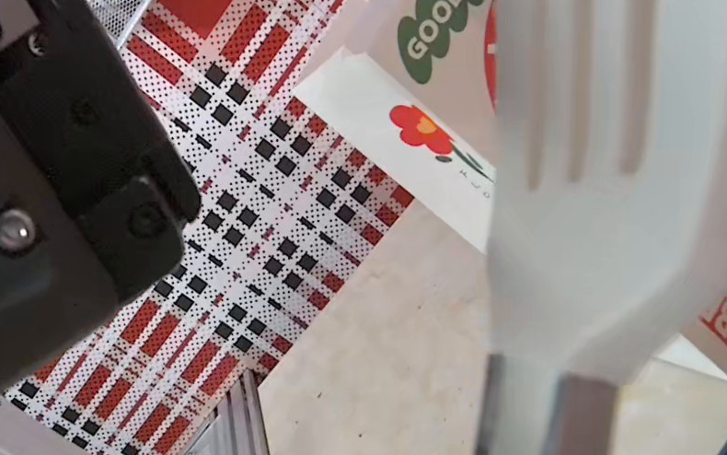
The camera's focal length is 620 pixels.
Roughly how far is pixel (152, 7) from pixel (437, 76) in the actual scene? 492mm.
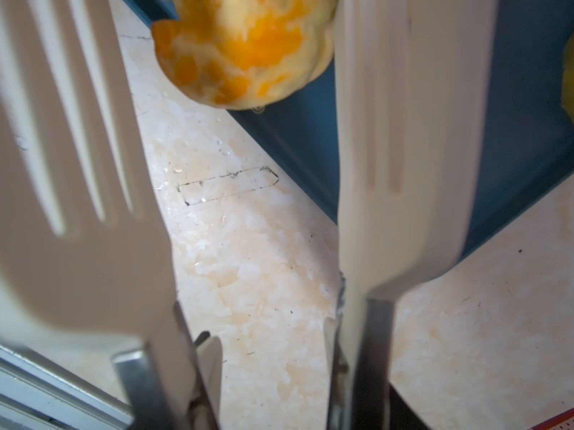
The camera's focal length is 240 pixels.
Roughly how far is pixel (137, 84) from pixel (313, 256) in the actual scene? 137mm.
